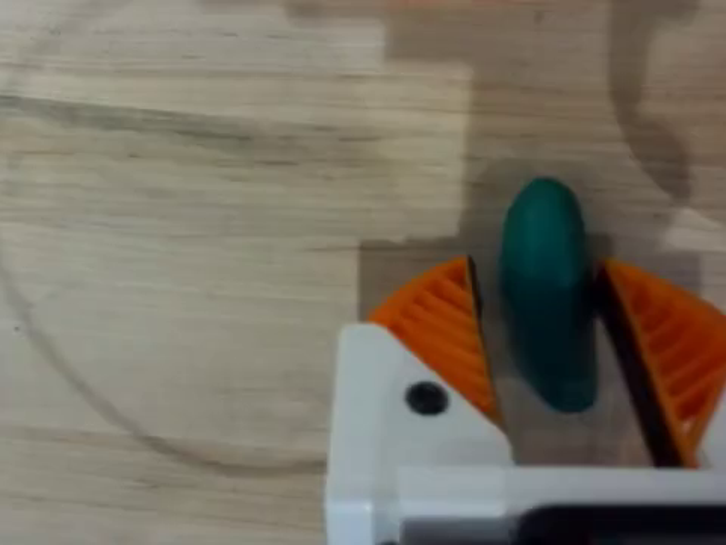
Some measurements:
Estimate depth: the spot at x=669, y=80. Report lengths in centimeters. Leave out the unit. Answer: 18.4
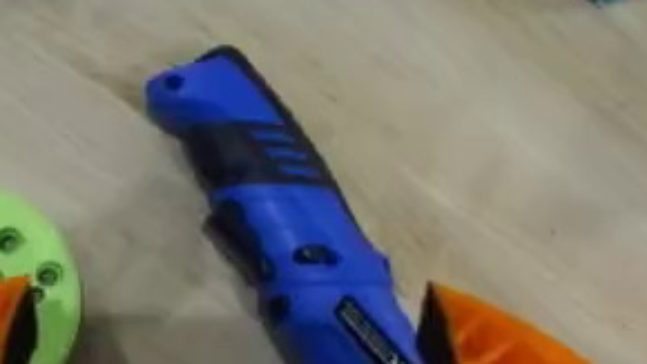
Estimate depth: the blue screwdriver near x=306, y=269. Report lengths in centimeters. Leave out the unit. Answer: 30.0
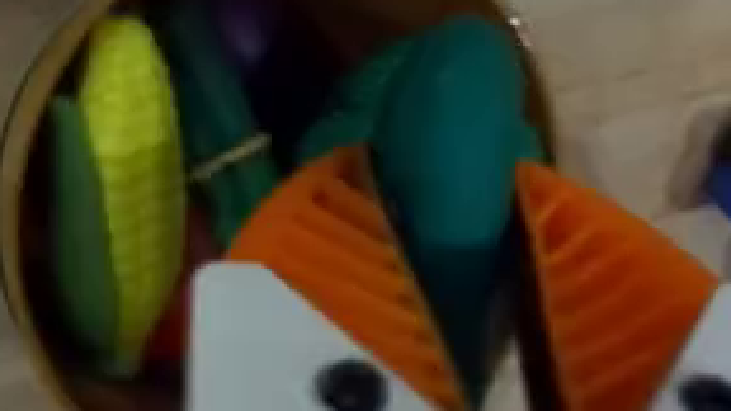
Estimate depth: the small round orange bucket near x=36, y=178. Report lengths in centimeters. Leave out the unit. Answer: 19.7
